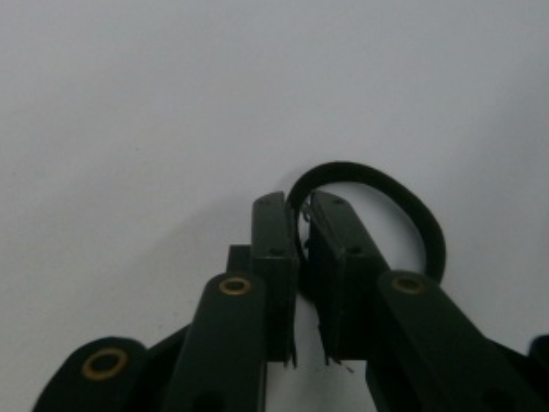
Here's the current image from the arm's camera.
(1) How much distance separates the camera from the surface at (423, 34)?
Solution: Approx. 16.3 cm
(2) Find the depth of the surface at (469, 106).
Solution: Approx. 14.8 cm
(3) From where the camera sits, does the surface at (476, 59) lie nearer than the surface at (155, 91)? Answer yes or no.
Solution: No
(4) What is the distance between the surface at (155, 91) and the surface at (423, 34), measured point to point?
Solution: Approx. 11.2 cm
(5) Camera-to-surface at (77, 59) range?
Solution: Approx. 13.5 cm
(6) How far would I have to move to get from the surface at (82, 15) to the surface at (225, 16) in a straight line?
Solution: Approx. 5.5 cm
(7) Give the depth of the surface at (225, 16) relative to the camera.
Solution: Approx. 15.3 cm
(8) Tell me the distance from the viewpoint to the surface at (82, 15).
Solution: Approx. 14.5 cm
